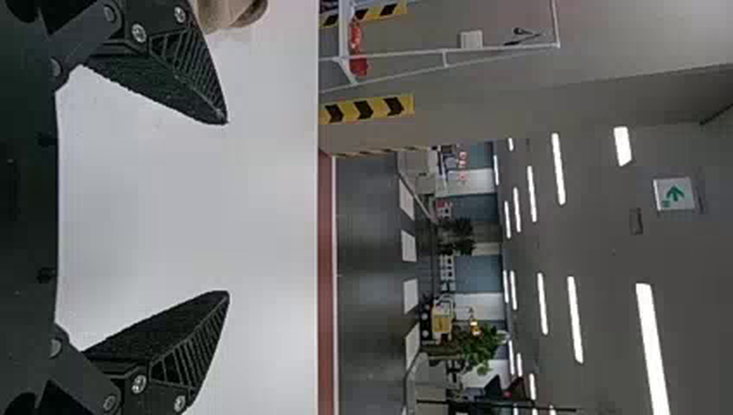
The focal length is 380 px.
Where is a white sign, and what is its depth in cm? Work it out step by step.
Location: (673, 189)
Endpoints: (673, 178), (676, 209)
Apparent size = √((676 − 673)² + (209 − 178)²) = 31 px
Actual size ≈ 22.0 cm
Depth = focal length × actual size ÷ apparent size = 380 × 22.0 ÷ 31 = 269.7 cm
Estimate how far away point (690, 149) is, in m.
2.668
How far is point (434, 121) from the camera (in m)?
2.423
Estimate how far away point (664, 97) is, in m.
2.174
